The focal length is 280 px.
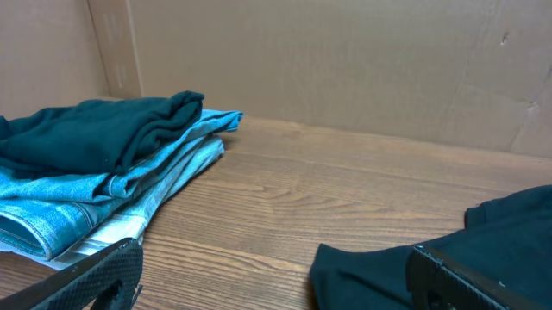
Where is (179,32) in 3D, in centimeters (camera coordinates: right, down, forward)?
(-20.2, -25.5, 57.4)

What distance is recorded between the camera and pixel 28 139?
0.858 ft

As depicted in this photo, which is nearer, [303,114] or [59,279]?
[59,279]

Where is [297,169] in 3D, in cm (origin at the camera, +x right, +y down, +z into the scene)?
(3.3, 2.2, 45.9)

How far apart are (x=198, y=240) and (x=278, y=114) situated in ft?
1.24

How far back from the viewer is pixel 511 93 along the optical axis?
52.6cm

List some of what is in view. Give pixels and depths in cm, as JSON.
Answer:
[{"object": "cardboard wall", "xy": [346, 59], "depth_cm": 54.6}]

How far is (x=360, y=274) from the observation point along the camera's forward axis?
26.7cm

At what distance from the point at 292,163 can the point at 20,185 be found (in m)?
0.34

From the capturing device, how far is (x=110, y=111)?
31.6 cm

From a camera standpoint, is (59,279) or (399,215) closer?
(59,279)

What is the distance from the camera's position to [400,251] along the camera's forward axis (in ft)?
1.01

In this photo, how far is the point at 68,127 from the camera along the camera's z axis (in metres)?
0.28

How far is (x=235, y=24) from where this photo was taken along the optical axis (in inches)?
21.56

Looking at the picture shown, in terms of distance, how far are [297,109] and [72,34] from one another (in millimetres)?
488

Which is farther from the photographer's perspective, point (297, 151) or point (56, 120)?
point (297, 151)

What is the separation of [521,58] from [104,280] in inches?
26.51

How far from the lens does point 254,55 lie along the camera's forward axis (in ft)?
1.88
